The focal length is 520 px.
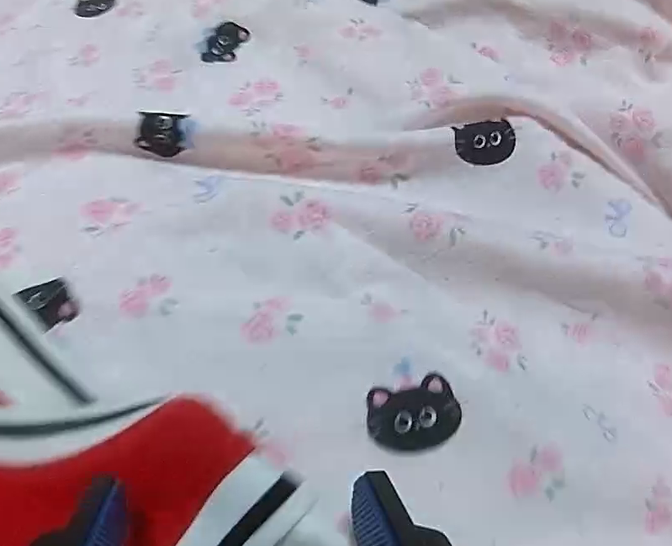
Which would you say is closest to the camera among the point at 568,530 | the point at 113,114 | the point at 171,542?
the point at 171,542

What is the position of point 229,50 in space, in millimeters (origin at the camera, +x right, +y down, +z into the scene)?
(-55, -129, 275)

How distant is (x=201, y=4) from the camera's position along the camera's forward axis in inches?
11.65

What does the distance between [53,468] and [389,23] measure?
0.267 meters

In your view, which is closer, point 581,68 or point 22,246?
point 22,246

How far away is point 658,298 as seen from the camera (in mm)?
189

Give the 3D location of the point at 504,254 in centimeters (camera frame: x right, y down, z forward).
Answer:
(6.7, -0.9, 20.0)

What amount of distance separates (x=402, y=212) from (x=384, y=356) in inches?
2.26

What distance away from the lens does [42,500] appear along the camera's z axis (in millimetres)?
121

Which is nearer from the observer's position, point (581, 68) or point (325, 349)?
point (325, 349)

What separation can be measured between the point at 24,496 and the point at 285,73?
0.234 meters

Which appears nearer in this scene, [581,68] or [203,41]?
[581,68]

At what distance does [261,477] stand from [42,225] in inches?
5.67

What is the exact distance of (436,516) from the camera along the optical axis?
15.1 centimetres

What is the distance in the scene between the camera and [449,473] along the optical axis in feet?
0.524

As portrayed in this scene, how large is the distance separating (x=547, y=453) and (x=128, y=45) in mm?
312

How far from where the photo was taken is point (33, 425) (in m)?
0.134

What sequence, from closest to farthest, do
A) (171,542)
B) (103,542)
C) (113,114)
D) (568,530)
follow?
(103,542) → (171,542) → (568,530) → (113,114)

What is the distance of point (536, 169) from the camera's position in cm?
22.2

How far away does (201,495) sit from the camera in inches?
4.83

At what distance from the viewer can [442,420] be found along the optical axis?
0.170 m

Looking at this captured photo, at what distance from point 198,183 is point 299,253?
5.3cm

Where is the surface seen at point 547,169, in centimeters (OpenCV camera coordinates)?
(9.8, -4.9, 22.1)
